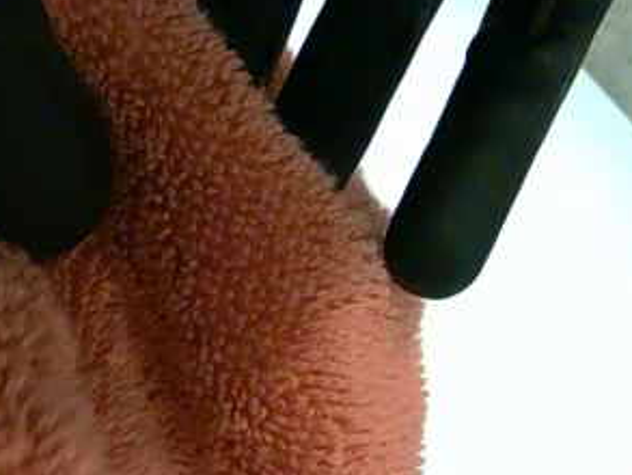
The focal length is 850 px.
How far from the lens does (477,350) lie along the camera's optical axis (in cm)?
27.5

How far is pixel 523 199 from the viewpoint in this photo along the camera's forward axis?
14.95 inches

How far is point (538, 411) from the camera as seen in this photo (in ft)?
0.91

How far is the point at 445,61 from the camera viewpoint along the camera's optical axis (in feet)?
1.40

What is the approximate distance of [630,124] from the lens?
60.4 centimetres

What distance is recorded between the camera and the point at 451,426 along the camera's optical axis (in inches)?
9.50

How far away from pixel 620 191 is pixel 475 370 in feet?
0.83

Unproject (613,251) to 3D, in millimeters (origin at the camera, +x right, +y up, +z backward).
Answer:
(134, -7, -416)

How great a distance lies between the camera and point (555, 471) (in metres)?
0.26

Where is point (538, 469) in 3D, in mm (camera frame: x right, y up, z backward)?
(63, -67, -257)

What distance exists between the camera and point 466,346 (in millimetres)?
273

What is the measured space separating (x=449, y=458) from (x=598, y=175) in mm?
283

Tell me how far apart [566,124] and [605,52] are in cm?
13.7

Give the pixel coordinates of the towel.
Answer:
(134, 448)
